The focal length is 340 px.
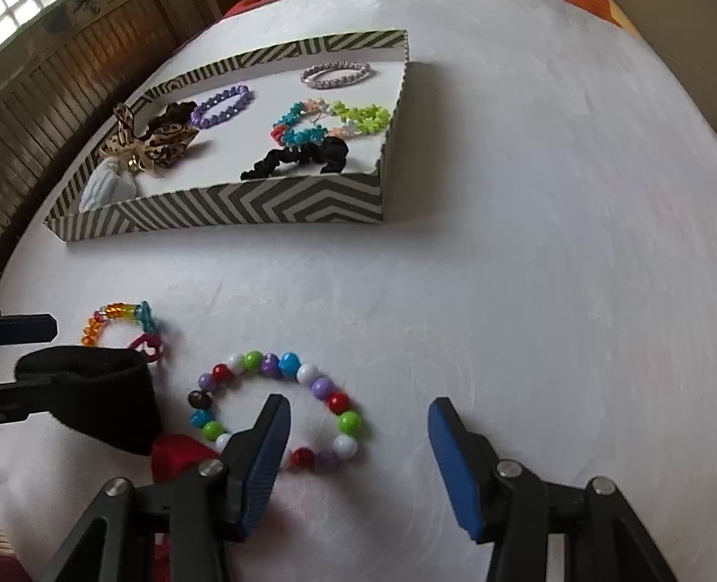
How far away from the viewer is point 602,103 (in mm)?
207

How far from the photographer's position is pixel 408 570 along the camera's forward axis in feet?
0.31

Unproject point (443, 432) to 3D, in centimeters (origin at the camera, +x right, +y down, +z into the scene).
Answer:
(2.7, 4.4, 9.6)

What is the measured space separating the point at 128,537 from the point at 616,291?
0.697 feet

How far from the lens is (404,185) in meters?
0.18

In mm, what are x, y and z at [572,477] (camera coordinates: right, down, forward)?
(89, 75, 100)

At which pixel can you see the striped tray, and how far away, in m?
(241,208), 0.174 m

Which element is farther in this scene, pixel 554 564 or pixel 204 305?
pixel 204 305

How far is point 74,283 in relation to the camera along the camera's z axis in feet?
0.68

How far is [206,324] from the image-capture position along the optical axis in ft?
0.53

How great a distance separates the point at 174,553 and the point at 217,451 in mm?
91

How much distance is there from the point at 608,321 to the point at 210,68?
430 millimetres

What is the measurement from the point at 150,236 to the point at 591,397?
0.28 m

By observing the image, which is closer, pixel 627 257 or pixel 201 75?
pixel 627 257

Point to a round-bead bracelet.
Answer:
[289, 364]

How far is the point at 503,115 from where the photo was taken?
209 millimetres

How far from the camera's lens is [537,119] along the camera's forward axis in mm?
203

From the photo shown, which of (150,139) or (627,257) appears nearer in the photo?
(627,257)

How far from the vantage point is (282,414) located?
108mm
